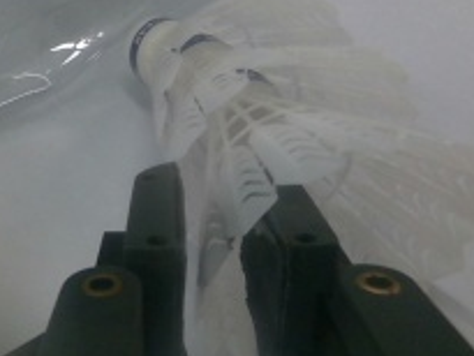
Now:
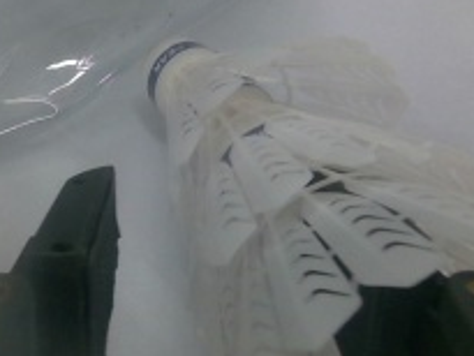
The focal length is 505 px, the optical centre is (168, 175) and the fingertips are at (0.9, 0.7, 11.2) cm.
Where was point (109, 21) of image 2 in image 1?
[101, 8]
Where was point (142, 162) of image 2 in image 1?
[128, 130]
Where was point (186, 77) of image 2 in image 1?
[169, 52]
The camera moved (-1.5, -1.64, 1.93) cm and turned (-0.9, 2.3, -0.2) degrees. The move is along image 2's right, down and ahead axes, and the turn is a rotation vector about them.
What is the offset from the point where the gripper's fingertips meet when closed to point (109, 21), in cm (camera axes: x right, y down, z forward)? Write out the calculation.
In image 1: (101, 8)
Lens distortion: small
Corrected for the turn = (101, 8) rotated by (0.9, -2.3, 0.2) degrees = (80, -2)
Shift in x = 80 - 109 = -29 px
Pixels from centre = 80 - 168 = -88 px
Depth = (focal length * move right - pixels from centre * move ahead) / shift = (505 * (-1.5) - (-88) * 1.93) / (-29) = (-757.5 - (-169.84)) / (-29) = -587.66 / (-29) = 20.3 cm
Right of the camera = (x - centre x) * depth / focal length = (109 - 168) * 20.3 / 505 = -2.4 cm
Down from the camera = (y - centre y) * depth / focal length = (21 - 175) * 20.3 / 505 = -6.2 cm
Offset = (right, down, depth) - fingertips = (-2.4, -6.2, 20.3) - (0.9, 0.7, 11.2) = (-3.3, -6.9, 9.1) cm
Between the fingers? no
